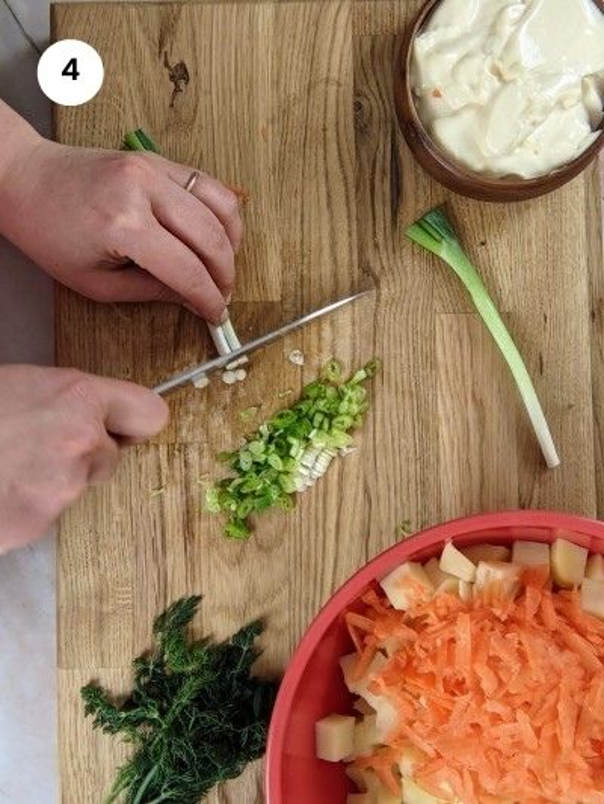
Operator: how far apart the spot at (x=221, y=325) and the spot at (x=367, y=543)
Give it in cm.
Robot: 14.7 cm
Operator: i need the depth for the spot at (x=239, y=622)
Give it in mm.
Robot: 938 mm
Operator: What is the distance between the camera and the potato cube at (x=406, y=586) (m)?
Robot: 0.877 m
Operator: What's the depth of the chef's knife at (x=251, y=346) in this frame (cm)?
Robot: 92.7 cm
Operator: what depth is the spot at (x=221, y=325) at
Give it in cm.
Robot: 92.6 cm
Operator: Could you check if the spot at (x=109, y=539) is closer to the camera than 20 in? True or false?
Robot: False
